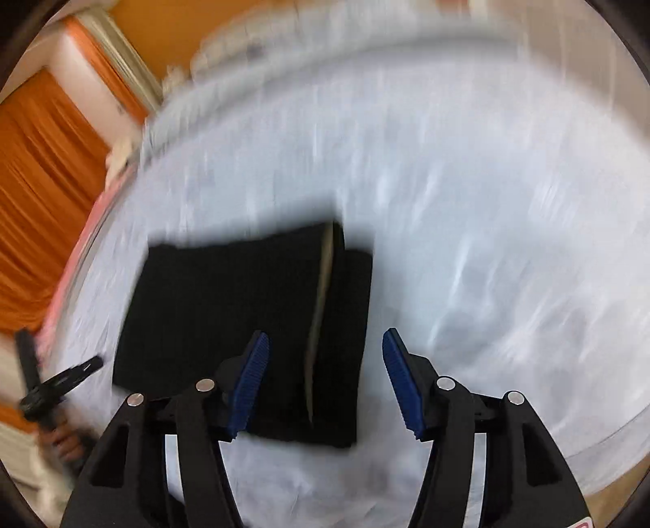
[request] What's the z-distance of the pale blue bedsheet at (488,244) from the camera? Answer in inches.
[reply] Looks like 7.3in.
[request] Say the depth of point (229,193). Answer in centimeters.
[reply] Estimated at 38.4cm.
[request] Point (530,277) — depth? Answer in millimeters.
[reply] It's roughly 157mm from the lens.
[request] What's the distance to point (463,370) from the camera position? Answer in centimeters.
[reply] Close to 14.9cm.
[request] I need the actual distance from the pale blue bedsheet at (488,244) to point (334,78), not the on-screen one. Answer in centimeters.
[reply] Around 65.8cm, point to point.
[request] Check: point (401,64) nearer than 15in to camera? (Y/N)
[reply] N
